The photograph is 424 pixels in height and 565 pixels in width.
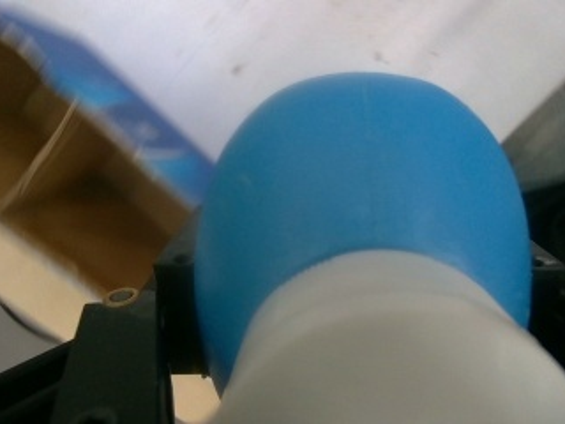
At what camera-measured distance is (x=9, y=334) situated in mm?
1233

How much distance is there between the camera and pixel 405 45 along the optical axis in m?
0.383

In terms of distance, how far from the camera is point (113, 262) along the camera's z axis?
31.7 centimetres

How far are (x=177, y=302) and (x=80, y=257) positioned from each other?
0.761 feet

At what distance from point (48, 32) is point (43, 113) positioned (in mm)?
122

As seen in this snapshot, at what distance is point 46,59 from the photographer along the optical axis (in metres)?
0.248

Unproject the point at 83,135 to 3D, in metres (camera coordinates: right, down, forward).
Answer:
(-0.147, -0.057, 0.291)

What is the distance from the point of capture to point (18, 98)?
374 mm

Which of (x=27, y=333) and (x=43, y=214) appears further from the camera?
(x=27, y=333)

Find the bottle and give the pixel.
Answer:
(362,193)

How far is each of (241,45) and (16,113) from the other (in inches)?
9.03

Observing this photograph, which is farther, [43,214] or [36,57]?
[43,214]

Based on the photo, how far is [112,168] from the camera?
411 mm

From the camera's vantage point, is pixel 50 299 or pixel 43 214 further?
pixel 50 299

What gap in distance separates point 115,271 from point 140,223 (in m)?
0.096

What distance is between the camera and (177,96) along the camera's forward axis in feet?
1.298

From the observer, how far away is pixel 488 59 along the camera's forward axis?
1.267 ft

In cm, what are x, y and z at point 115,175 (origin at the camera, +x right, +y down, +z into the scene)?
(-17.6, -3.8, 41.3)
